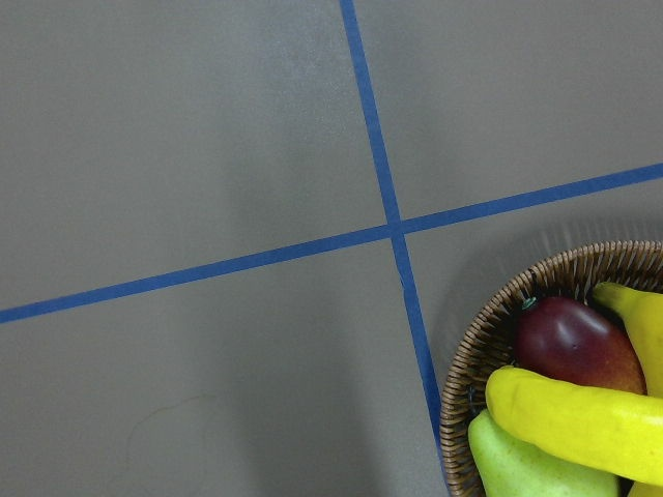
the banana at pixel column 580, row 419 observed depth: 222mm
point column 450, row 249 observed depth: 339mm
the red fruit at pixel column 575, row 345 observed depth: 270mm
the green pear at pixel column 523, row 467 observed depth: 265mm
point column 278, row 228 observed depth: 354mm
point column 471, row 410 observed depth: 305mm
